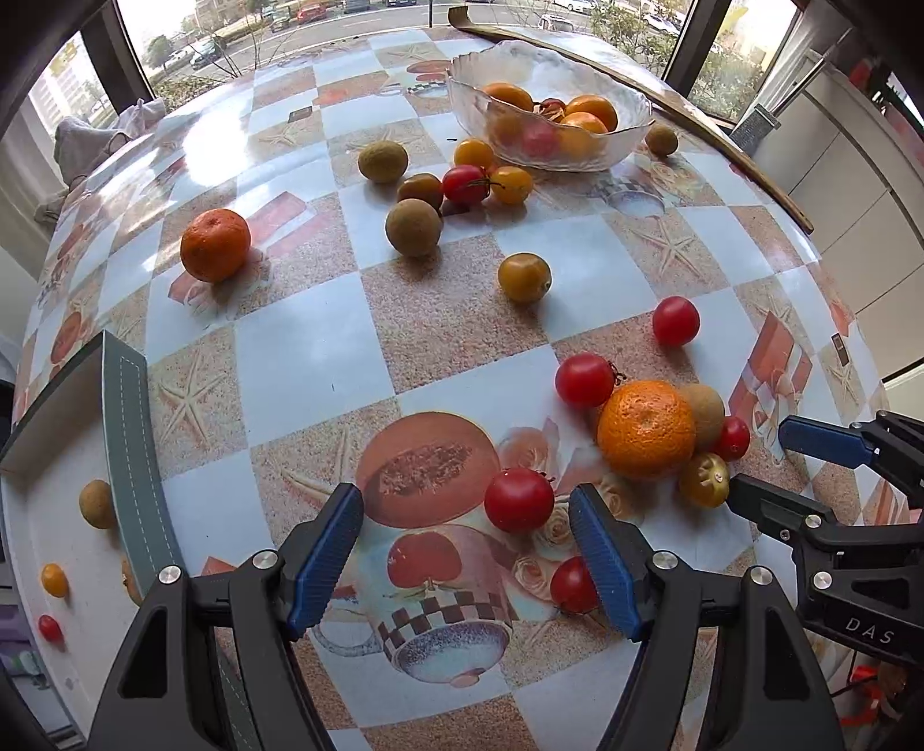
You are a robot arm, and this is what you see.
**Question:** Which is at less depth: the brown round fruit located at [524, 277] or the red tomato located at [518, 496]?
**Answer:** red tomato

